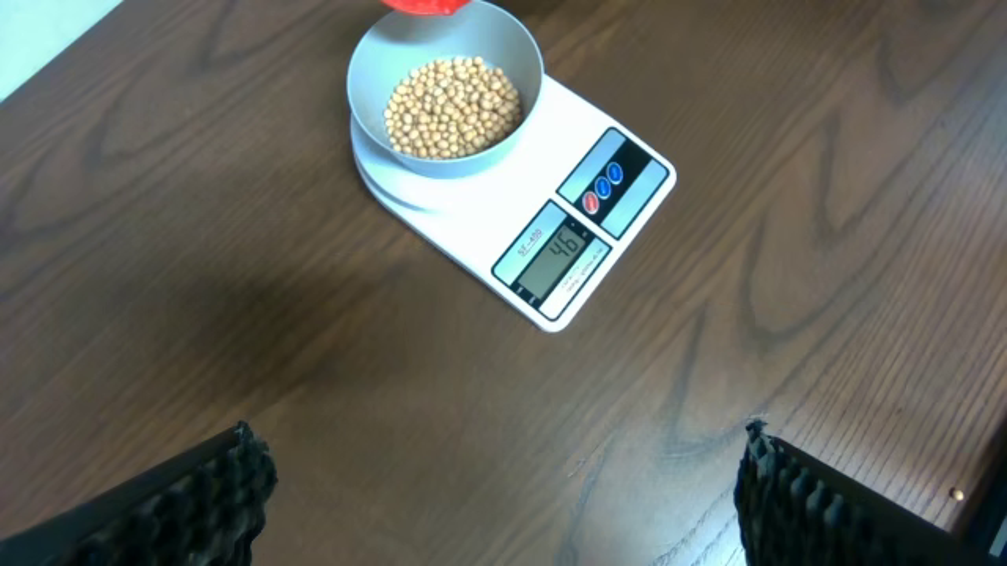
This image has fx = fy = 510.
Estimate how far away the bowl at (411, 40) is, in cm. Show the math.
True size ≈ 11.8 cm
Edge pixels: (349, 106), (542, 77)
Size in pixels = sqrt((542 - 349)^2 + (106 - 77)^2) = 195 px
Depth = focal length * true size / size in pixels = 510 * 11.8 / 195 = 30.9 cm
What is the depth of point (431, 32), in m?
0.34
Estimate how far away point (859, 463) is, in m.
0.32
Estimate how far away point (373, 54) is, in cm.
32.3
